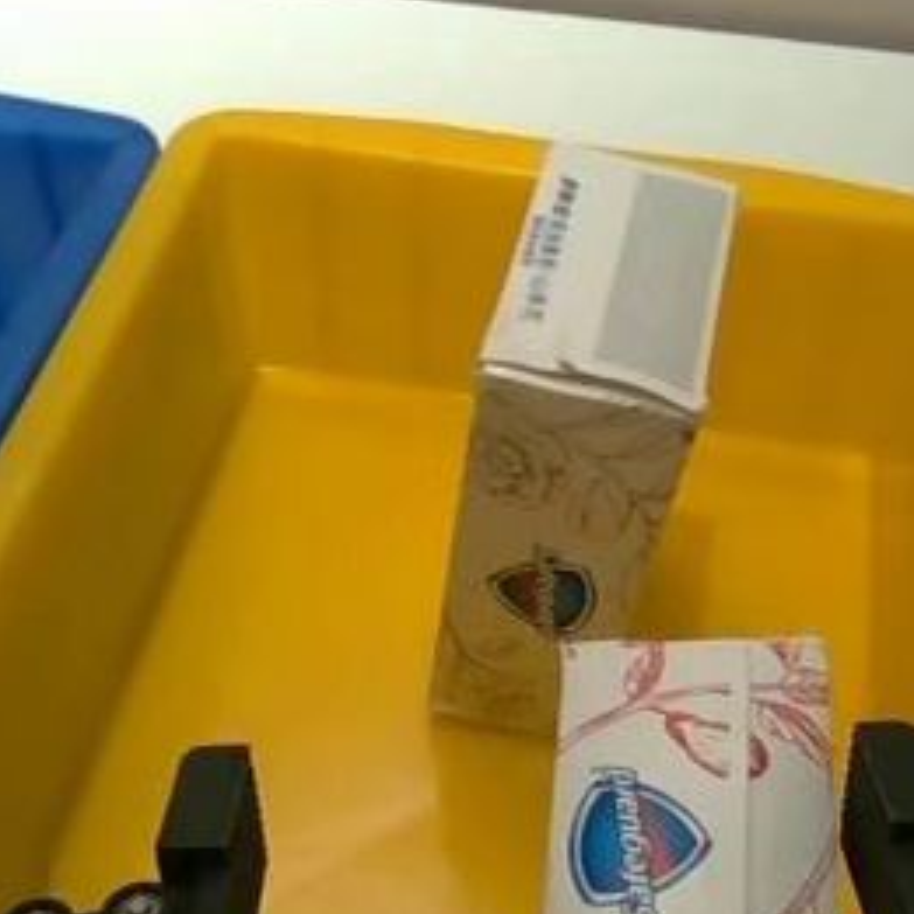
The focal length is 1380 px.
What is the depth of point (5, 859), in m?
0.240
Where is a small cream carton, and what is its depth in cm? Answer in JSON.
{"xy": [604, 330], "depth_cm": 20.8}
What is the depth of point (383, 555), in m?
0.311
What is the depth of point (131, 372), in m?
0.264
